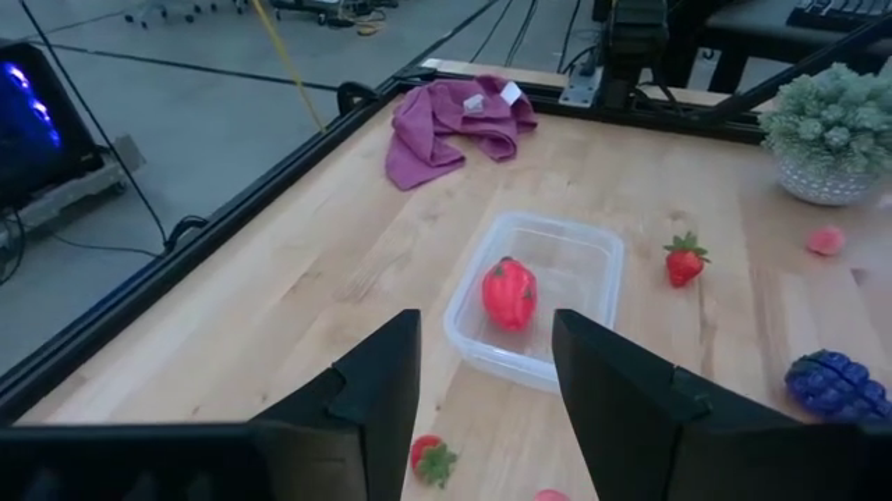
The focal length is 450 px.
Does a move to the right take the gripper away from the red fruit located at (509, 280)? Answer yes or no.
no
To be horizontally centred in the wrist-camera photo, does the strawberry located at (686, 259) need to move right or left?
left
